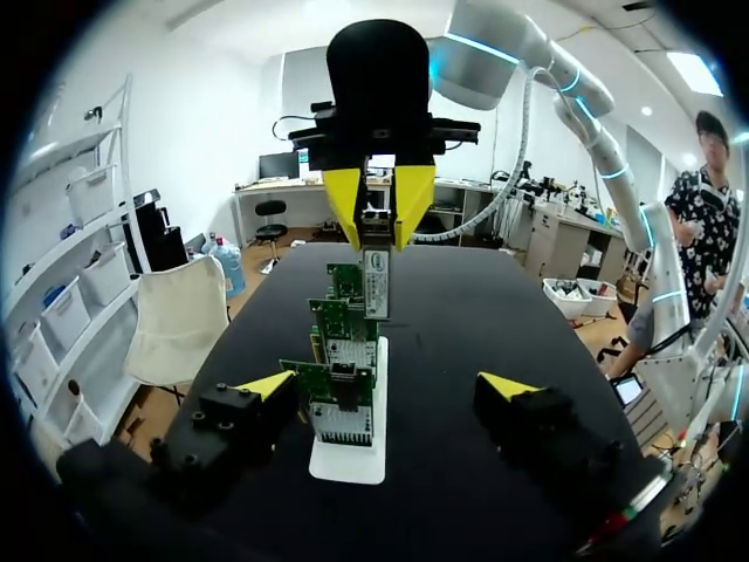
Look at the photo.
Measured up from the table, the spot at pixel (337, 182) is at 10.1 inches.
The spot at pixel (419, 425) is 0.0 inches above the table.
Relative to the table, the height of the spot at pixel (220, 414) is 8.3 inches.
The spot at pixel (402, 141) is 11.2 inches above the table.
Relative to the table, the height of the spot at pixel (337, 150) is 10.9 inches.
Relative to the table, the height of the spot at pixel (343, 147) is 11.0 inches.
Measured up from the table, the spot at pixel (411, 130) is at 11.6 inches.
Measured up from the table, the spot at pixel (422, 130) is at 11.6 inches.
